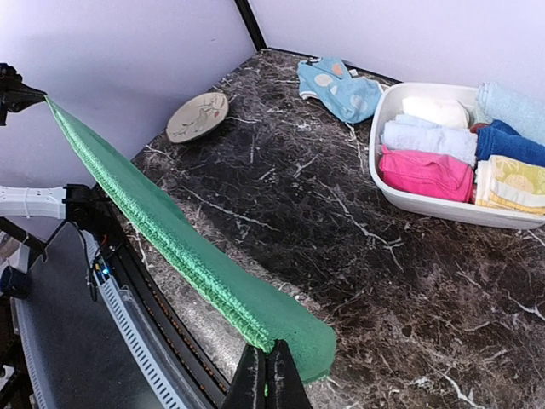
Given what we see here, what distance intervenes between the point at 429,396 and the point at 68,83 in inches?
39.54

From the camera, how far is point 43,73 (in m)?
0.554

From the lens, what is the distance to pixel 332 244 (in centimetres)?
46.9

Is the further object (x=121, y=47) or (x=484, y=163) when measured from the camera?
(x=121, y=47)

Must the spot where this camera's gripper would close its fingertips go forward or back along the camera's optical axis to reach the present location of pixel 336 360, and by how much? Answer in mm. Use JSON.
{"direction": "forward", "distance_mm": 276}

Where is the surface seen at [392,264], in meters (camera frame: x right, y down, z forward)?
(0.199, 0.092, 0.417)

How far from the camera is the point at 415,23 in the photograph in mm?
468

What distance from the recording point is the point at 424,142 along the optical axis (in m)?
0.439

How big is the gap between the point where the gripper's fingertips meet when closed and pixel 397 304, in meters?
0.362

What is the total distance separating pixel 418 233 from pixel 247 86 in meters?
0.620

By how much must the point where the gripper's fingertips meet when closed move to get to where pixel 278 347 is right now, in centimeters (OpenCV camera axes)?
(0.4, -0.7, -0.9)

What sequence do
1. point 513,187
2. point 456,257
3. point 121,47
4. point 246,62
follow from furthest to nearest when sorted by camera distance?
point 246,62
point 121,47
point 456,257
point 513,187

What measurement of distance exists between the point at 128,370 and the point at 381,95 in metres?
0.744

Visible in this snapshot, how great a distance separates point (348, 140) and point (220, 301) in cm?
53.7

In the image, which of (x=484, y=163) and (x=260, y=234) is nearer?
(x=484, y=163)

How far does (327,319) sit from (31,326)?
2.625 feet

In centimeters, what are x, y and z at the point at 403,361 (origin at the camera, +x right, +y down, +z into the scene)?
(19.4, 21.8, 33.6)

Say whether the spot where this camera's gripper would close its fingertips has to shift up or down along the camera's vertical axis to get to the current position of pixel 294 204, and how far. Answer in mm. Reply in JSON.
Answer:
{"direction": "up", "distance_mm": 54}

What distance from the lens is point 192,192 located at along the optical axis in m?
0.640

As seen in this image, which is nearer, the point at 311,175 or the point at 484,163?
the point at 484,163

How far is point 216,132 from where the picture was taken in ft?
2.392

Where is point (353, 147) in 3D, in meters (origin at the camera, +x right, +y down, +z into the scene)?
(0.179, -0.115, 0.559)

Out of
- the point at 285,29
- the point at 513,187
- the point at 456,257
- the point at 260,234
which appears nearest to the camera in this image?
the point at 513,187

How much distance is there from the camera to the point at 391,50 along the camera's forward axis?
1.893ft

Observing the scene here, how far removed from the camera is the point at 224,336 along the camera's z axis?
1.453ft

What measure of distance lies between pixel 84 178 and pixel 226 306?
883 millimetres

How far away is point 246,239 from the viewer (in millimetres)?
530
